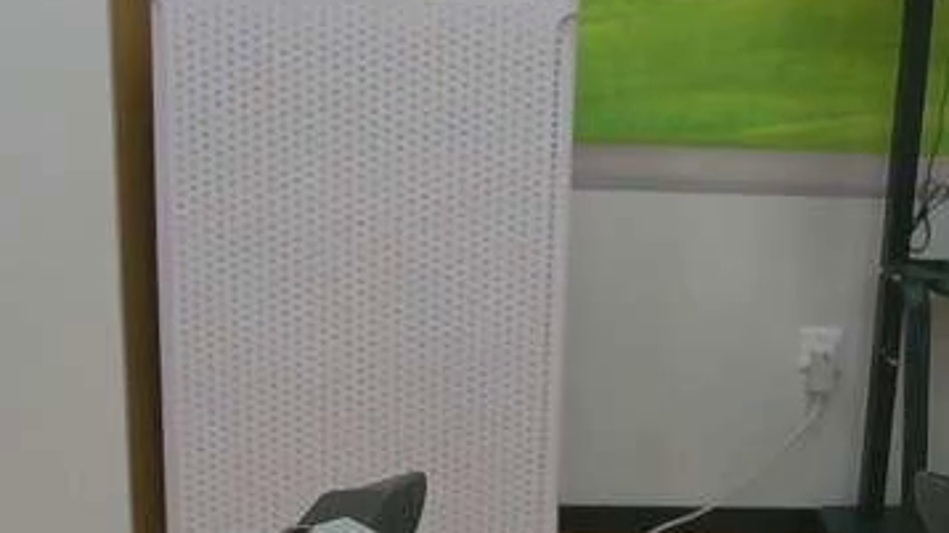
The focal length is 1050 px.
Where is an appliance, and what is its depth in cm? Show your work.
Position in the image: (356, 253)
Edges: (160, 253), (565, 267)
Apparent span = √((565 - 160)² + (267 - 253)²) = 405 px
Physical span ≈ 53.7 cm
Distance from the camera = focal length × physical span / apparent span = 1050 × 53.7 / 405 = 139.2 cm
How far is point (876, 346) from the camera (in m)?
1.893
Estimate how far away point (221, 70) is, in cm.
133.9
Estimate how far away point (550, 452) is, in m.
1.458
